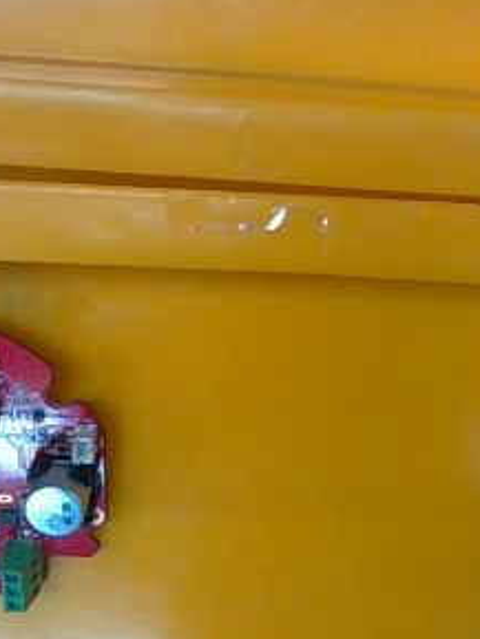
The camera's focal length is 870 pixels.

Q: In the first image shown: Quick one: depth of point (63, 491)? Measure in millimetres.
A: 223 mm
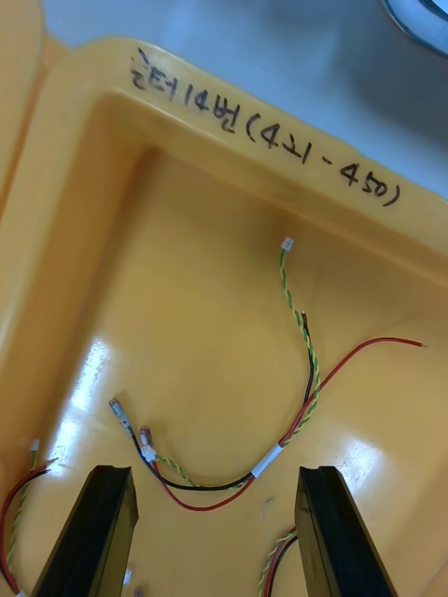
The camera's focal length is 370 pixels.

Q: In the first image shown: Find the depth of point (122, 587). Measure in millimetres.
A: 259 mm
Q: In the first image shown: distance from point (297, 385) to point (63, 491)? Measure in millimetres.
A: 70 mm
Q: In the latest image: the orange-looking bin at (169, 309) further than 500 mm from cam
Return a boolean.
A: false
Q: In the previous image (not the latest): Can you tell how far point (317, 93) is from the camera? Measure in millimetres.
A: 225 mm
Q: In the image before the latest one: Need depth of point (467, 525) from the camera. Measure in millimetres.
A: 254 mm
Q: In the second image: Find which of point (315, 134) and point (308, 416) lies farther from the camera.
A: point (308, 416)
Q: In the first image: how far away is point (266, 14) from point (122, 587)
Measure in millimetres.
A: 164 mm
